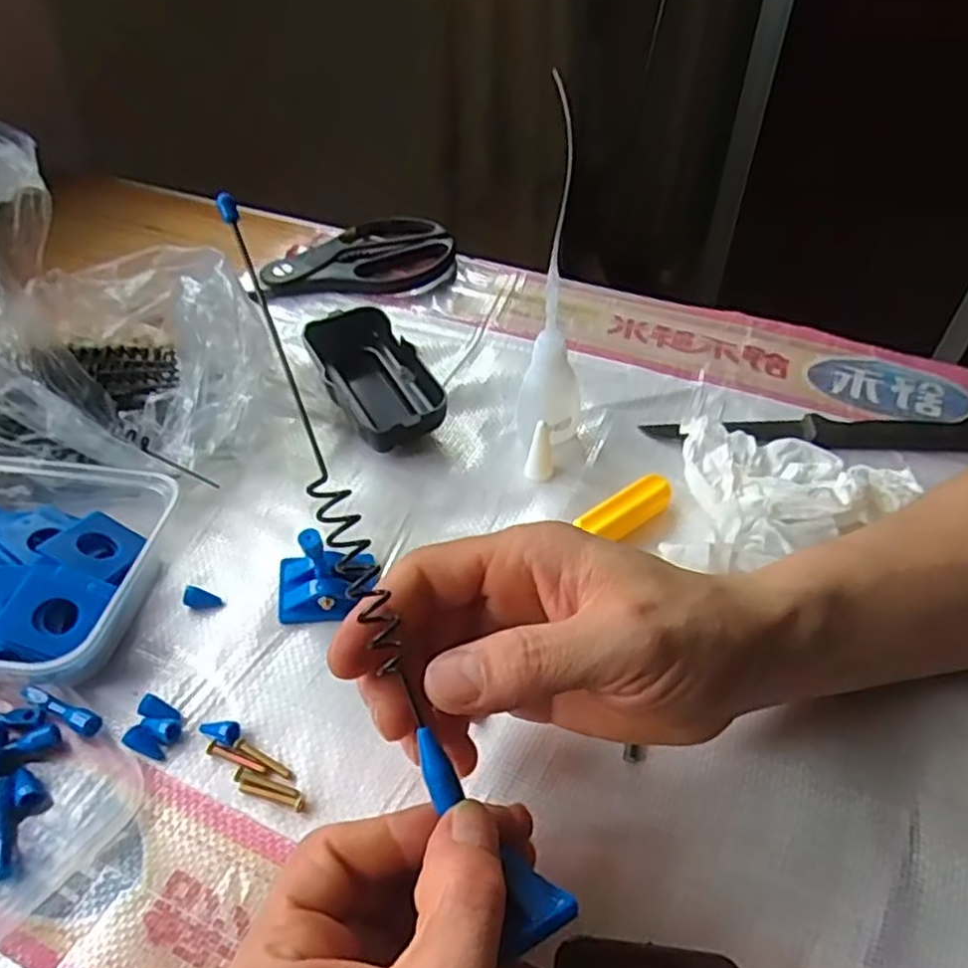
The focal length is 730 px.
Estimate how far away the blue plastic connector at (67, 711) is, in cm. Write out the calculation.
Endpoints: (25, 687), (97, 734)
True size ≈ 3.5 cm
Size in the image = √((97 − 25)² + (734 − 687)²) = 86 px
Depth = focal length × true size / size in the image = 730 × 3.5 / 86 = 29.7 cm
